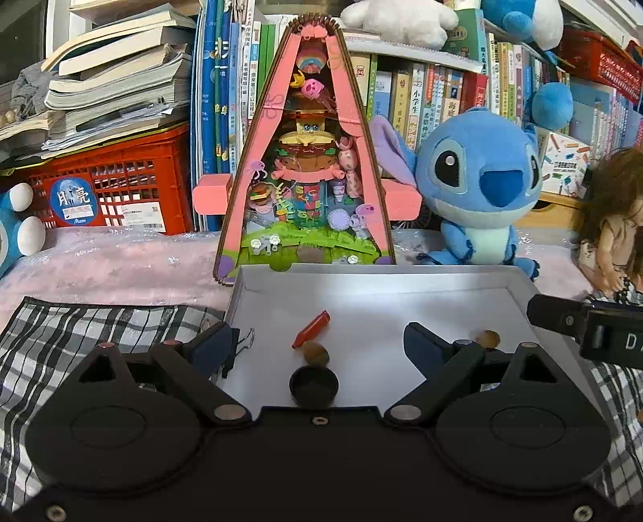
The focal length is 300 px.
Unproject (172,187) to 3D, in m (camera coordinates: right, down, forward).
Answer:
(-0.172, -0.077, 0.316)

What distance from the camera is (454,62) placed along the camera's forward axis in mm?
285

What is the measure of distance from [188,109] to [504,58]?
0.45 m

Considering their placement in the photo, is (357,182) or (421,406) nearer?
(421,406)

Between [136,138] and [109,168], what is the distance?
71 millimetres

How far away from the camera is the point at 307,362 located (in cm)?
21.3

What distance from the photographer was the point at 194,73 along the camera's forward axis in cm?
26.8

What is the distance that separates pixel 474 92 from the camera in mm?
296

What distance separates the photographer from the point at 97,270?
0.28 meters

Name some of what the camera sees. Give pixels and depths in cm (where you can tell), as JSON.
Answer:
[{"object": "black binder clip", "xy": [236, 347]}, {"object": "blue Stitch plush", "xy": [478, 189], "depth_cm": 24.7}, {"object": "pink triangular diorama", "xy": [305, 169], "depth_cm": 25.1}, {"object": "red crate", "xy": [104, 189], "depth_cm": 31.3}, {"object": "shallow white box lid", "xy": [361, 277], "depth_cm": 27.8}]

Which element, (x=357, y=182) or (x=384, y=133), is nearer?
(x=357, y=182)

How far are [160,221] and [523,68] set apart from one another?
57.4 centimetres

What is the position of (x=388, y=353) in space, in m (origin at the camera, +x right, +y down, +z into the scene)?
(0.055, 0.080, 0.227)

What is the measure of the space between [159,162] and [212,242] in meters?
0.12

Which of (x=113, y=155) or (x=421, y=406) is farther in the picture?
(x=113, y=155)

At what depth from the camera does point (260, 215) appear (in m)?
0.28

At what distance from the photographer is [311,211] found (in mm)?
275

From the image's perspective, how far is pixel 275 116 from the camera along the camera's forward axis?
0.675ft
